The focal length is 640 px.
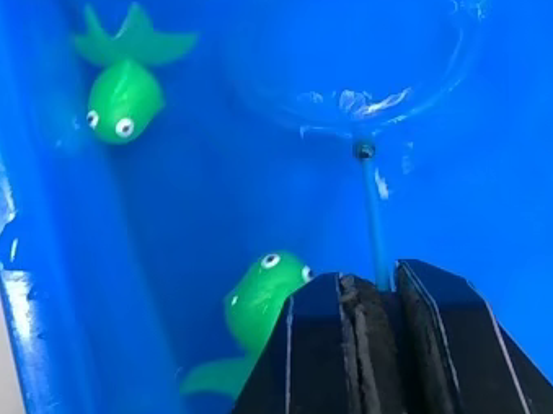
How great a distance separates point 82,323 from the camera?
0.386ft

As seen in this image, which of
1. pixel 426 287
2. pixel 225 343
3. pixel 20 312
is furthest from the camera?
pixel 225 343

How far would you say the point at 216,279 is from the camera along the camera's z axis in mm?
155

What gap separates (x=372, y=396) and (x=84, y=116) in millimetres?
129

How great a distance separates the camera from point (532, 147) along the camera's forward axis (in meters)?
0.169

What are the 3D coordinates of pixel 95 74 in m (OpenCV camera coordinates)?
(-0.049, -0.036, 0.181)

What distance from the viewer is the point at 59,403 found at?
98 millimetres

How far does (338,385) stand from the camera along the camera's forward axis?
6.2 cm

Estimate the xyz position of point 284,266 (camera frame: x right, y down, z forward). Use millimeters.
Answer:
(2, 14, 148)

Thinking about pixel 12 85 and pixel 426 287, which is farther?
pixel 12 85

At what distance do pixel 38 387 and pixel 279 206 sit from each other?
79 millimetres

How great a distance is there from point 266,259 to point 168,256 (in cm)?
2.4

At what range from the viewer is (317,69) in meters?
0.179

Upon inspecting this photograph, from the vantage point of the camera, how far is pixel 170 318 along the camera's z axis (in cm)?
14.7

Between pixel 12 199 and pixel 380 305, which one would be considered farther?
pixel 12 199

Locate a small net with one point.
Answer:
(353, 48)

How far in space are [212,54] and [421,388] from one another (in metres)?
0.136

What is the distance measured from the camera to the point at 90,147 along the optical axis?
16.6 centimetres
